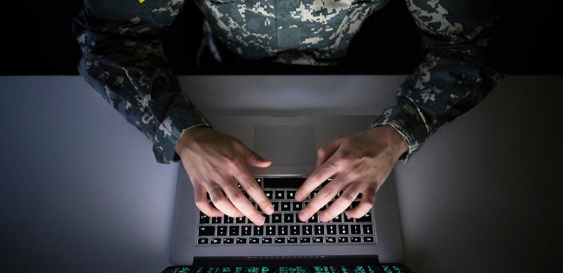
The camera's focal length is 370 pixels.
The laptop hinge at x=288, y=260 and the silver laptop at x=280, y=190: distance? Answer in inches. 4.2
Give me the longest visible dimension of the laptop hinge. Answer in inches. 11.1
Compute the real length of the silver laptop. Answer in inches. 13.7
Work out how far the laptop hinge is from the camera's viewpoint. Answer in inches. 22.1
